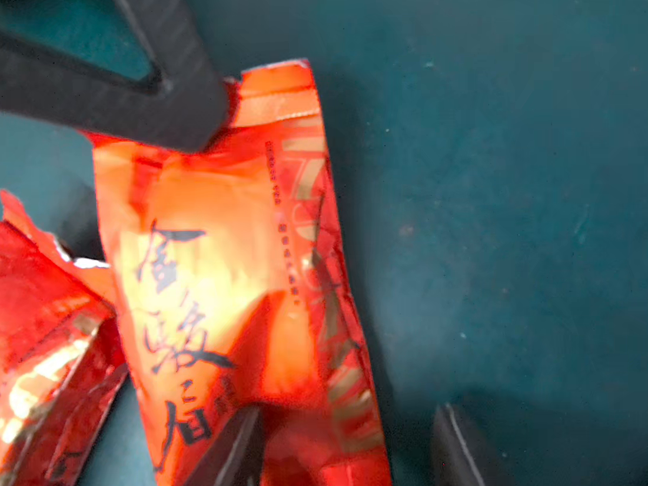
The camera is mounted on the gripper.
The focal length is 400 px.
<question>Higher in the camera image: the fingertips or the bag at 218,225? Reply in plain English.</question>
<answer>In the camera image, the bag at 218,225 appears higher than the fingertips.</answer>
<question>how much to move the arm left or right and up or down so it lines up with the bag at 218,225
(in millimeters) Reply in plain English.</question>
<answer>Jog 26 mm left and 46 mm up.</answer>
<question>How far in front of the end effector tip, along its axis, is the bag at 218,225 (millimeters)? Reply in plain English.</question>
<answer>Around 15 mm to go.</answer>
